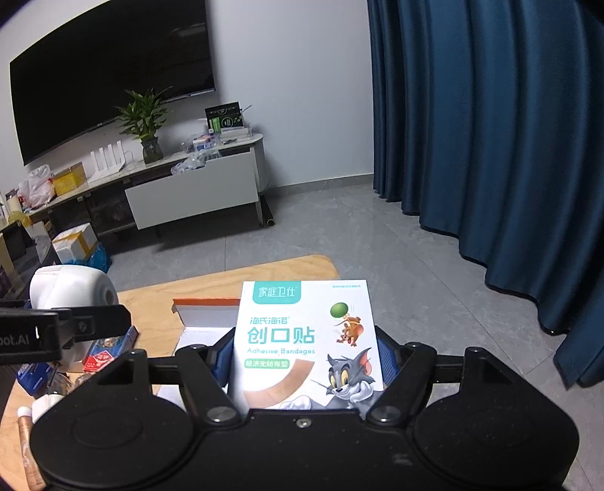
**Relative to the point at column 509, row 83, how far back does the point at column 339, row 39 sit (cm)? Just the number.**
60.1

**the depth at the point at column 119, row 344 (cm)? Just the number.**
29.4

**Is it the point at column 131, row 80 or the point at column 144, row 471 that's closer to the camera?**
point at column 144, row 471

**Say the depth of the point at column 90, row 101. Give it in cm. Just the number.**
98.6

